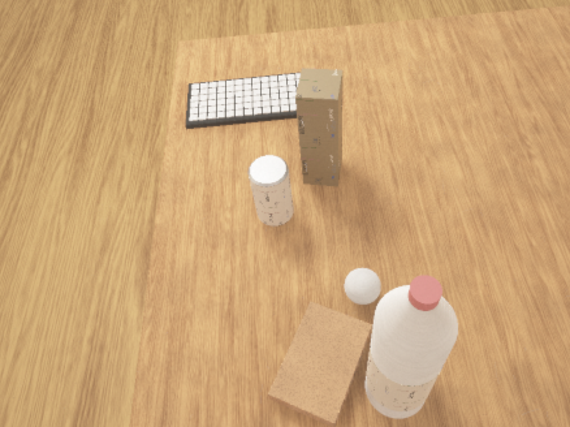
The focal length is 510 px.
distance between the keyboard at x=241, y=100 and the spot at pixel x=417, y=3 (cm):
174.1
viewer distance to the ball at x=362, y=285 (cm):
76.5
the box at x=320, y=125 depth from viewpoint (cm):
81.8
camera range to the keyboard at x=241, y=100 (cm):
107.4
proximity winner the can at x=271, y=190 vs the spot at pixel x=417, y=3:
can at x=271, y=190
